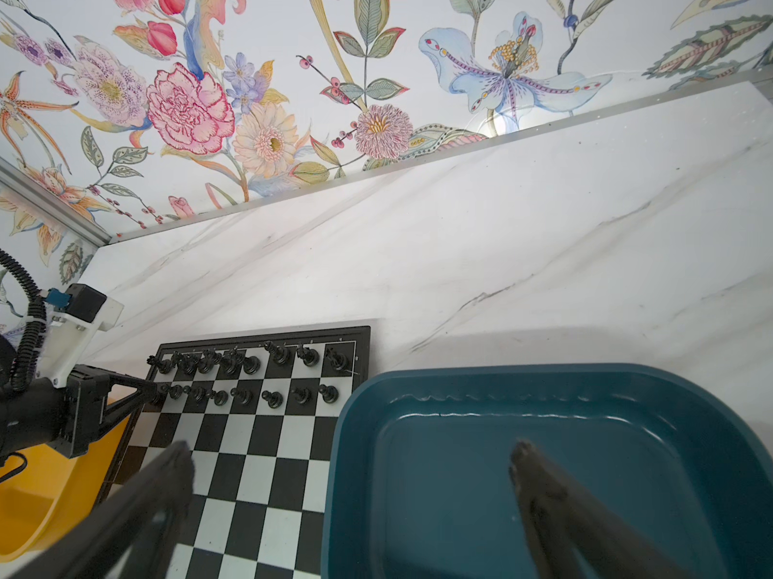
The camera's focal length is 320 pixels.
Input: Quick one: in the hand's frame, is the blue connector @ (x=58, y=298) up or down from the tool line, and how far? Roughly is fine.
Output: Down 7 centimeters.
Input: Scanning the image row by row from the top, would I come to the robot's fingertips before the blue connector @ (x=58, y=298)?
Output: No.
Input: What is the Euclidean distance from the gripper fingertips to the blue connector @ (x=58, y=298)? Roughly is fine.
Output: ~36 centimeters.
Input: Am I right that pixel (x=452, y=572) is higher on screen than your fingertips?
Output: No.
